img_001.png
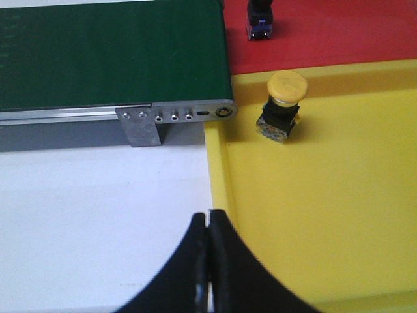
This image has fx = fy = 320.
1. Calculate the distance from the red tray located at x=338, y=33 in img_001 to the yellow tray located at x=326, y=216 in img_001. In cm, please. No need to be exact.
27
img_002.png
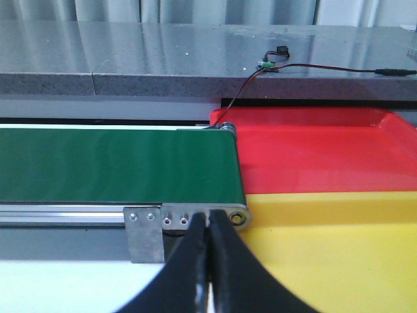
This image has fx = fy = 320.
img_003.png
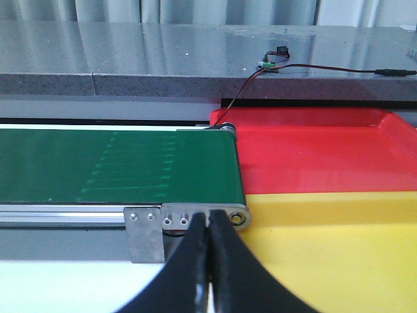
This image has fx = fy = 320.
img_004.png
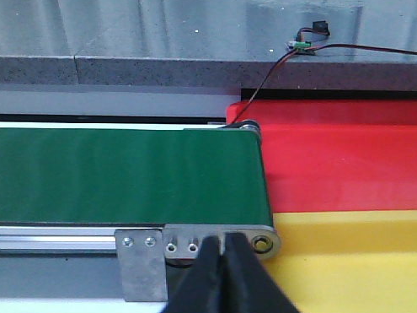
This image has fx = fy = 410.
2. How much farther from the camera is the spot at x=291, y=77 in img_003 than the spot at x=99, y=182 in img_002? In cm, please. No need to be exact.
23
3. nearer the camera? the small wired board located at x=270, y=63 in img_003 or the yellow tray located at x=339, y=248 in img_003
yellow tray
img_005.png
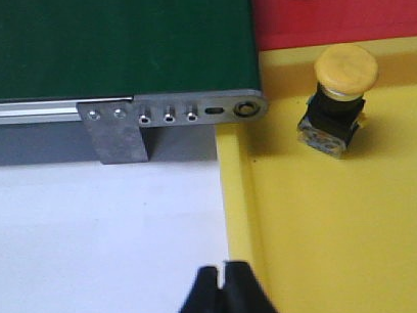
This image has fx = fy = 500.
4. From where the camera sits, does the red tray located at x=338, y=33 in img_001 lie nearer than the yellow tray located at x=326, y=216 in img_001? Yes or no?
No.
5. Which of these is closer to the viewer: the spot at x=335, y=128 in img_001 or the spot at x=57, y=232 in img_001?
spot at x=57, y=232 in img_001
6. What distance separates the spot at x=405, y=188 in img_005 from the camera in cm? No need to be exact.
34
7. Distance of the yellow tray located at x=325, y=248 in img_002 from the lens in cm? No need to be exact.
33
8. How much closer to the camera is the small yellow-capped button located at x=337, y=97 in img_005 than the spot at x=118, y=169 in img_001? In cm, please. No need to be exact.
5
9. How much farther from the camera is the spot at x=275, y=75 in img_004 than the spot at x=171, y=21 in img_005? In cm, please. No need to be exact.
21
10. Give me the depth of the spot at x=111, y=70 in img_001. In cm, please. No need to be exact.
32
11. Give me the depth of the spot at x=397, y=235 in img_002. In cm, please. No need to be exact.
35
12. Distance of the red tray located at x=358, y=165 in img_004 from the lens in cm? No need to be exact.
49
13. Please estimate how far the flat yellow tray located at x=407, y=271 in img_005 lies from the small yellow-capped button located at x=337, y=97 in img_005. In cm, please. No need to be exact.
12
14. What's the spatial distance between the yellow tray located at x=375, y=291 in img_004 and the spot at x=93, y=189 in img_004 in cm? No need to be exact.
23
